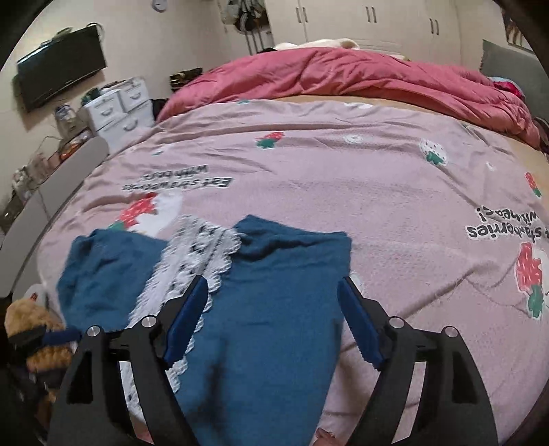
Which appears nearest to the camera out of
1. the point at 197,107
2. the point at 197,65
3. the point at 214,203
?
the point at 214,203

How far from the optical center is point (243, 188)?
0.291 metres

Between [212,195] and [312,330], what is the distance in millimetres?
229

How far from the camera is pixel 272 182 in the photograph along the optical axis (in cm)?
29.0

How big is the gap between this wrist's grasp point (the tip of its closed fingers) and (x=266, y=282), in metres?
0.045

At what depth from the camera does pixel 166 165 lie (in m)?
0.381

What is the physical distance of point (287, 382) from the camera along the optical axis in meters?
0.114

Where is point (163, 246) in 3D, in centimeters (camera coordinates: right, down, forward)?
(-12.4, 2.4, 21.5)

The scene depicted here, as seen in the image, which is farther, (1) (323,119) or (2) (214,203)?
(1) (323,119)

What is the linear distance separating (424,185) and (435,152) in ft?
0.349

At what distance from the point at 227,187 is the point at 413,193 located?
261 mm

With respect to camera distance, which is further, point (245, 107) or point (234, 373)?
point (245, 107)

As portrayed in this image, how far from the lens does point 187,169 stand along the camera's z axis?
0.354 metres

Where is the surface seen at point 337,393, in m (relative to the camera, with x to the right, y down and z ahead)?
(0.044, 0.115, 0.105)

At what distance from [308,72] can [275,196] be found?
63.5 centimetres

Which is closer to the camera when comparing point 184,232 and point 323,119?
point 184,232

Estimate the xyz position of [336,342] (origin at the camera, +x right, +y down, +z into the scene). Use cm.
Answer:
(4.5, 8.3, 12.7)

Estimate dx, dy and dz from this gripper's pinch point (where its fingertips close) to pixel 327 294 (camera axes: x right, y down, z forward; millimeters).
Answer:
(41, 18, 26)

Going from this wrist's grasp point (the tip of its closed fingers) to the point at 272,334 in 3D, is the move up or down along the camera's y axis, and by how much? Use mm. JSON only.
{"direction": "down", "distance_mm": 42}

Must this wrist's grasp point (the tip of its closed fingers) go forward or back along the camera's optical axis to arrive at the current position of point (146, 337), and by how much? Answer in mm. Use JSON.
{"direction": "back", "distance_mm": 68}

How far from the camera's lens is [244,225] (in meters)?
0.214

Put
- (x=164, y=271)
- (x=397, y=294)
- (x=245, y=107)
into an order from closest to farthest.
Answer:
(x=397, y=294) → (x=164, y=271) → (x=245, y=107)

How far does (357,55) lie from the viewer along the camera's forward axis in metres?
0.573

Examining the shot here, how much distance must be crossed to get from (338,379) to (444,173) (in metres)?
0.319

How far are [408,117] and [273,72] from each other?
0.521 meters

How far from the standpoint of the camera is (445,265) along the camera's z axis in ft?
0.505

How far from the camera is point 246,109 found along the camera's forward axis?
487mm
